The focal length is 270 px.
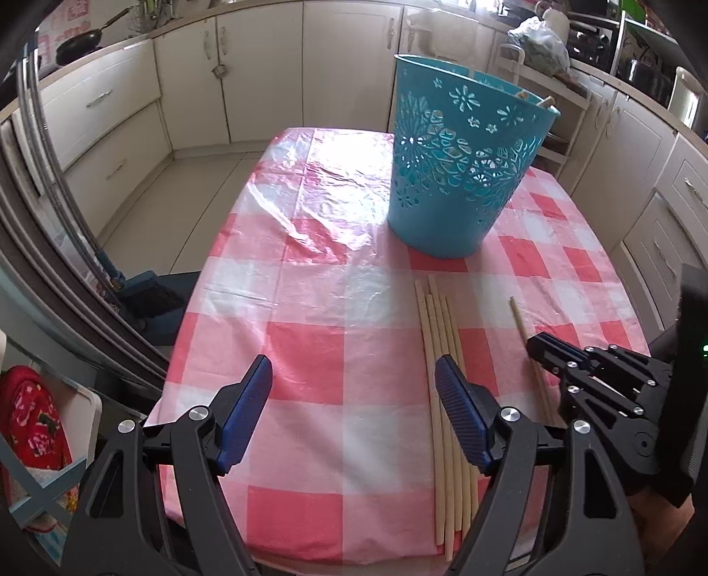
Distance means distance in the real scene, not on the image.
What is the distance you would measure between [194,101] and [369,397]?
4.538 ft

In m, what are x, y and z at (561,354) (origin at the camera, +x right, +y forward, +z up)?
(0.147, 0.145, -0.047)

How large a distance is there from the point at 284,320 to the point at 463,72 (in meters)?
0.276

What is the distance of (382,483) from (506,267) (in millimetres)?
218

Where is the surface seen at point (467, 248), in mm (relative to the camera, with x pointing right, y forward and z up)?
(103, 227, 35)

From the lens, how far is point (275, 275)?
21.1cm

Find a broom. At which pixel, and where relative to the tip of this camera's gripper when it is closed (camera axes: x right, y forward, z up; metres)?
(146,297), offset (-0.429, 0.319, 0.016)

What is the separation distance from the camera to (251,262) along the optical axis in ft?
0.709

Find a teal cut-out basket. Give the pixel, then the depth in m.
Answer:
(459, 164), 0.156 m

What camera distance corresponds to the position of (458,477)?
4.99 inches

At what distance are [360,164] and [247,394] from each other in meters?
0.308

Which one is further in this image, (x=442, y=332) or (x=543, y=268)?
(x=543, y=268)

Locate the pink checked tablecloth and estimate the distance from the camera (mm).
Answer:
[319,355], 175 mm

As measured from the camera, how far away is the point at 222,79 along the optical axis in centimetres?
80.9

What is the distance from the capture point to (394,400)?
16.0 centimetres

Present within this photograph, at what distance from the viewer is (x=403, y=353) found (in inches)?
7.10

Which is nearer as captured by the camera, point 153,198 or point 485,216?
point 485,216

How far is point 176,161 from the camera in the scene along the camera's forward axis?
1133 millimetres

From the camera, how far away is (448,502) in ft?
0.383

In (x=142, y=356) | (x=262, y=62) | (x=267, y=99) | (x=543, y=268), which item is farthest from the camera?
(x=267, y=99)
